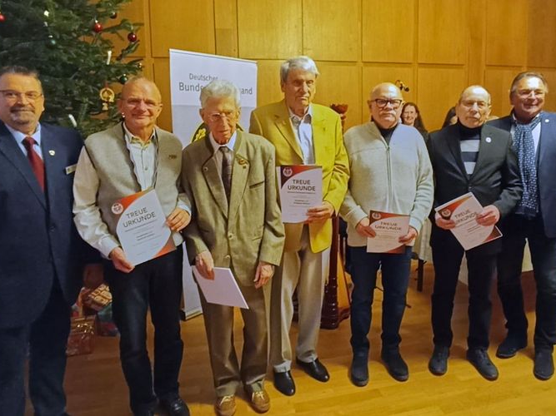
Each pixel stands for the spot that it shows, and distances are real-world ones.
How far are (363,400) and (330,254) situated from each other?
1.10 meters

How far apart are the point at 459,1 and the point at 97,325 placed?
5526mm

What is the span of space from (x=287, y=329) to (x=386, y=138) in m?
1.13

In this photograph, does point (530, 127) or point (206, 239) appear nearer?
point (206, 239)

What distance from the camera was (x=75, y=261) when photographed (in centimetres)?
194

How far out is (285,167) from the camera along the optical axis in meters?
2.20

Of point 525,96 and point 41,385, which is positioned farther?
point 525,96

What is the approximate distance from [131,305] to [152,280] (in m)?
0.14

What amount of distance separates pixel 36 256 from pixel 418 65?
519cm

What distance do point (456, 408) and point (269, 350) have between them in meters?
0.99

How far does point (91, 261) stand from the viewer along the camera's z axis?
6.65 ft

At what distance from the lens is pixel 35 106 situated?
179cm

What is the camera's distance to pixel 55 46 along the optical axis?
2.61 metres

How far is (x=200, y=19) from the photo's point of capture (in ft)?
15.4

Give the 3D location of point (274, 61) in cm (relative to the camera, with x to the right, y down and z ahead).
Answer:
(-4, -161, 510)

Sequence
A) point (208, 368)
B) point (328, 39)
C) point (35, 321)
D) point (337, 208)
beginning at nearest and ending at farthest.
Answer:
point (35, 321) < point (337, 208) < point (208, 368) < point (328, 39)

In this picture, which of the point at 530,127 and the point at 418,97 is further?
the point at 418,97

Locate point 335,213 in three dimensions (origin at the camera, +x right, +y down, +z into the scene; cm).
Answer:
(30, 3, 241)

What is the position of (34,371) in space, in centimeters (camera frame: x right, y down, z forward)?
(-106, 71, 200)

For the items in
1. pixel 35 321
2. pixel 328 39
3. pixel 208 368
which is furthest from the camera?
pixel 328 39

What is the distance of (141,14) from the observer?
4483 millimetres

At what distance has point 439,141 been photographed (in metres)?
2.55

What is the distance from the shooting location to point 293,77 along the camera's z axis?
7.37ft
